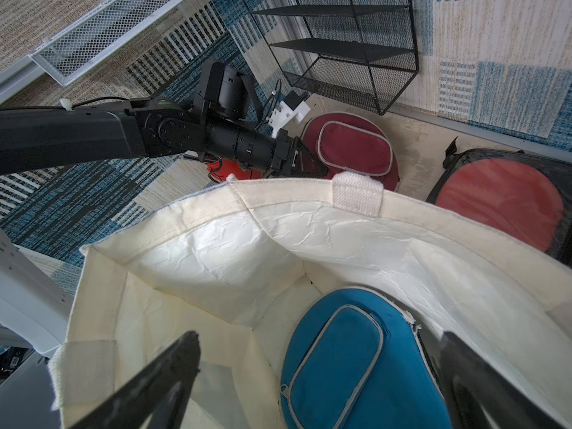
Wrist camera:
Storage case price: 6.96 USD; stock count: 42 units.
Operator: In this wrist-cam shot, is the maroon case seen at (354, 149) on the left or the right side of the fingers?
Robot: Right, judging by the image.
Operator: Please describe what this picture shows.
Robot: The picture shows a blue zippered case inside a large cream-coloured fabric container, with a black robotic arm, reddish cases and a black mesh rack on the patterned floor beyond it.
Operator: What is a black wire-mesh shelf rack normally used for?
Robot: It is normally used for holding and organising items on its shelves.
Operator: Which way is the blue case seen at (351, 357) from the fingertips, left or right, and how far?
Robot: I'd say 4 centimeters to the right.
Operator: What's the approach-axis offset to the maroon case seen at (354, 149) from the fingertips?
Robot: Still 43 centimeters.
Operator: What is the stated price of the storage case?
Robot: 6.96 USD
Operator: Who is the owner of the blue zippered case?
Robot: The photo cannot show that.
